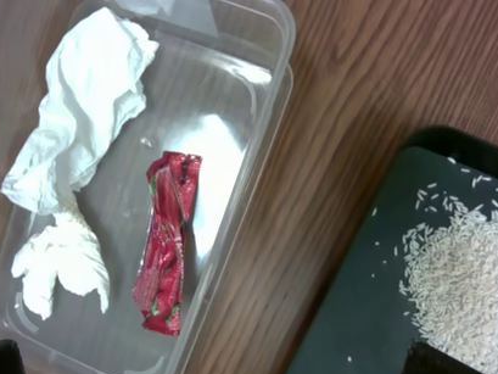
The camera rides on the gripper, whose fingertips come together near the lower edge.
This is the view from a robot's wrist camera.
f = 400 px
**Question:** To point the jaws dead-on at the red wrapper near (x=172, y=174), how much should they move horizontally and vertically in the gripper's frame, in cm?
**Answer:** You'd move 3.1 centimeters left and 2.5 centimeters down.

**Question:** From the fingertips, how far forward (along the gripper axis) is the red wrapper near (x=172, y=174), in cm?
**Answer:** Roughly 21.9 centimeters.

